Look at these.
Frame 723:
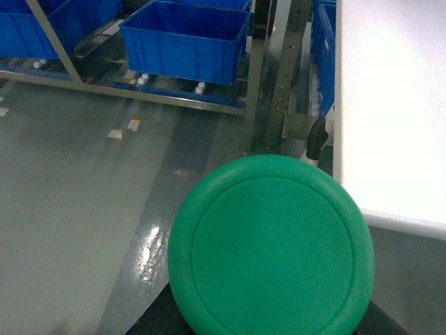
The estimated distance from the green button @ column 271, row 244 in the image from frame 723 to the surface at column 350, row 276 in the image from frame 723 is 1.9 centimetres.
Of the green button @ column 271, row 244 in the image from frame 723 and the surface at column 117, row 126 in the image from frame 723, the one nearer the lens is the green button @ column 271, row 244 in the image from frame 723.
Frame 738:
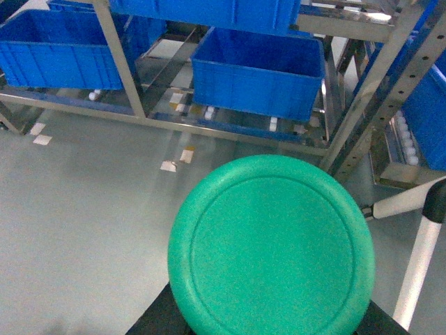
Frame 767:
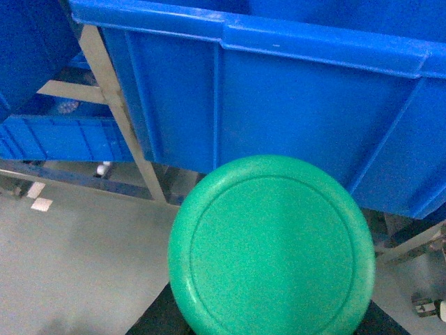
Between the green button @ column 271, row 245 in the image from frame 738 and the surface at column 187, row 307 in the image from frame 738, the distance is 2.4 centimetres.
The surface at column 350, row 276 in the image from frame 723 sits 6.4 centimetres from the camera.
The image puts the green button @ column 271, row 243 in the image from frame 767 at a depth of 6.5 centimetres.
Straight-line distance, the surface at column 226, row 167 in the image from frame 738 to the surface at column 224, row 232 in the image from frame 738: 1.6 centimetres.
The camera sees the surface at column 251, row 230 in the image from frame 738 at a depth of 6.8 centimetres.
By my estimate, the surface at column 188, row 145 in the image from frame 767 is 28.0 centimetres from the camera.
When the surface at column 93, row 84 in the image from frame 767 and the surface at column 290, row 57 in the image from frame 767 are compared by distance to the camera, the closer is the surface at column 290, row 57 in the image from frame 767.
